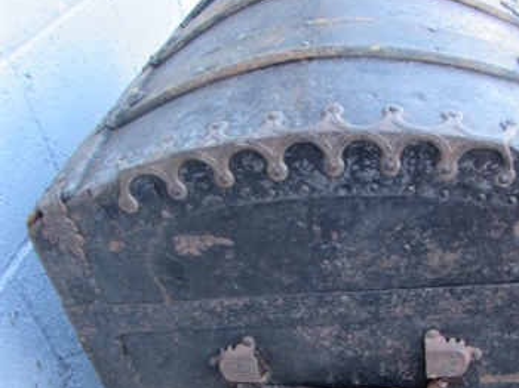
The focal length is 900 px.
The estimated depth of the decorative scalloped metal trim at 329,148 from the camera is 73.5 centimeters.
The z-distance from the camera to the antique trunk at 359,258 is 79.9 centimeters.
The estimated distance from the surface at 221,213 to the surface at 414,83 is 20.8 centimeters.
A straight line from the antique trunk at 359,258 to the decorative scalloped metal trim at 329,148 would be 11.1 centimeters long.
